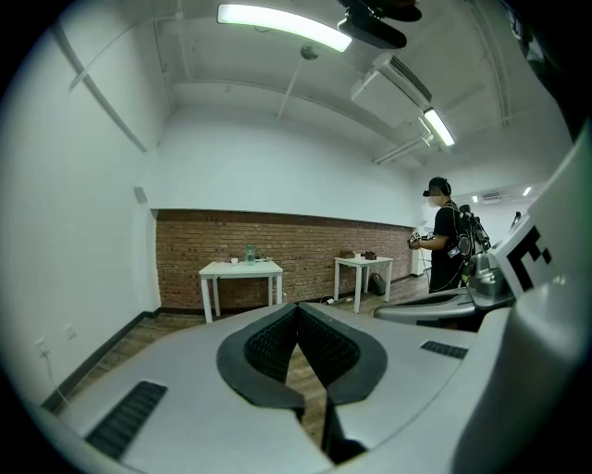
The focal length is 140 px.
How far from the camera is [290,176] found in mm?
1951

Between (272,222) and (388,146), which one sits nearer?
(272,222)

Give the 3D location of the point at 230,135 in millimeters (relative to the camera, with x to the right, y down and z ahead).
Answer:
(-932, -1443, 1644)

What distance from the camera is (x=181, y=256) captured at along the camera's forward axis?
153.1 cm

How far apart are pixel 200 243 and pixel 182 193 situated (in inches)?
26.45

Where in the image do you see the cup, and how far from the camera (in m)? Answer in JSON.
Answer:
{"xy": [234, 262], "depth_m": 1.417}

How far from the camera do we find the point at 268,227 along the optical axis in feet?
6.418

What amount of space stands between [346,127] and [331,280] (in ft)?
9.280

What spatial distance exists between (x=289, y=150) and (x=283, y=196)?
0.780 meters

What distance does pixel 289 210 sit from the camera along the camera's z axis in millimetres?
1932

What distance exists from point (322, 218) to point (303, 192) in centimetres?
54.0

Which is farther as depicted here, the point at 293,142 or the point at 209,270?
the point at 293,142

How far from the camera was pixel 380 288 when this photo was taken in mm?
2365

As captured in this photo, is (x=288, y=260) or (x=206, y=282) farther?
(x=288, y=260)

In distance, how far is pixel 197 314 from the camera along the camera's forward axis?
5.101 feet

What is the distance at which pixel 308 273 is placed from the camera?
2.144 meters

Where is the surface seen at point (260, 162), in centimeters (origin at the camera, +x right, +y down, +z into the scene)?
(-49.7, -103.4, 179.8)

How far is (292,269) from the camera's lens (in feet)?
6.747
